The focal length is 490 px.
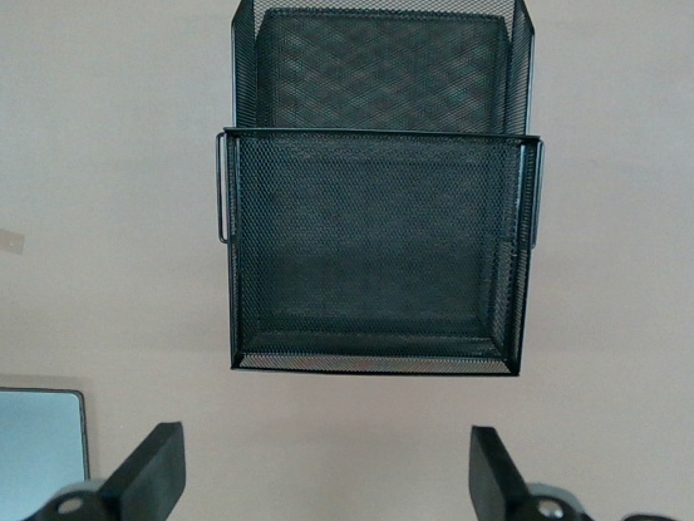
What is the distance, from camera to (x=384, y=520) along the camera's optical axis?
0.605m

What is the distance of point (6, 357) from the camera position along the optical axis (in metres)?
0.584

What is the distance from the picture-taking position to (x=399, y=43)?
0.505 m

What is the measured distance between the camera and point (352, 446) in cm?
58.8

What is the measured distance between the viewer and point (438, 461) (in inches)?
23.16

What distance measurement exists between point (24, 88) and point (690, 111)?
71.9 centimetres

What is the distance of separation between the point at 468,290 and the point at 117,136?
1.389 feet

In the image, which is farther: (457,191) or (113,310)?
(113,310)

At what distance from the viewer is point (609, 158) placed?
0.520 metres

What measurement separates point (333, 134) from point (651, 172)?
1.222 feet

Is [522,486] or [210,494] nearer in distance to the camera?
[522,486]

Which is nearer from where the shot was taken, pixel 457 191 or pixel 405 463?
pixel 457 191

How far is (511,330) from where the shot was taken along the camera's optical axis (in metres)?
0.423

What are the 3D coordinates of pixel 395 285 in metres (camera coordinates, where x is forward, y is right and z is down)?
(0.550, 0.056, 0.028)

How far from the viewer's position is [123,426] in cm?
59.5

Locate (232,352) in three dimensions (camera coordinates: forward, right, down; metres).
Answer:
(0.418, -0.097, 0.078)

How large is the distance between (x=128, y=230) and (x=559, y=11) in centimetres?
52.2

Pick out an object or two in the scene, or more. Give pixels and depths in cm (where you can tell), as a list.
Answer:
- black two-tier wire-mesh tray (379,134)
- closed silver laptop (21,451): 60.1 cm
